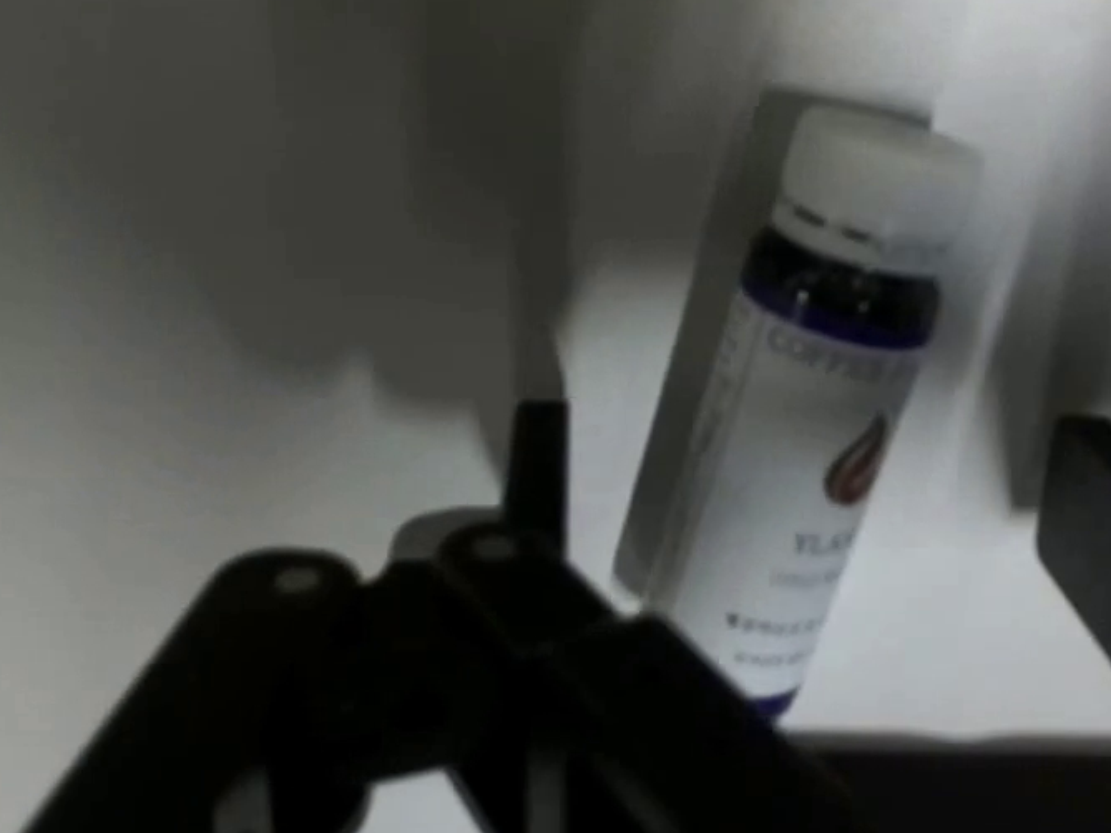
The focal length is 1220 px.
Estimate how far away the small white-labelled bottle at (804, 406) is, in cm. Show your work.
Physical size ≈ 2.3 cm
Edge pixels: (713, 372), (891, 438)
Apparent size = sqrt((891 - 713)^2 + (438 - 372)^2) = 190 px
Depth = focal length * physical size / apparent size = 1220 * 2.3 / 190 = 14.8 cm
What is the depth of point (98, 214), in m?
0.151
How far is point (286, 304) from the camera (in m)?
0.157
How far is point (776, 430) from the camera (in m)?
0.146
